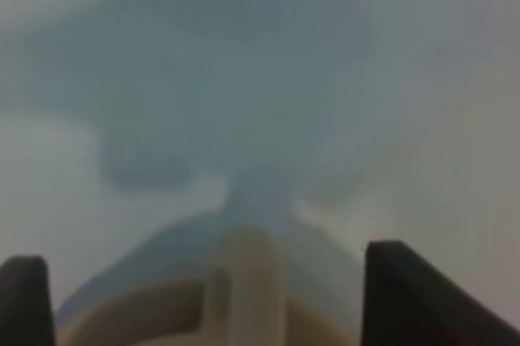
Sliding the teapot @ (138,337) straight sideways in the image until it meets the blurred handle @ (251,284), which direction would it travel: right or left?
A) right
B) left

A

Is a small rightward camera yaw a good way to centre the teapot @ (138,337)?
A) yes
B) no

B

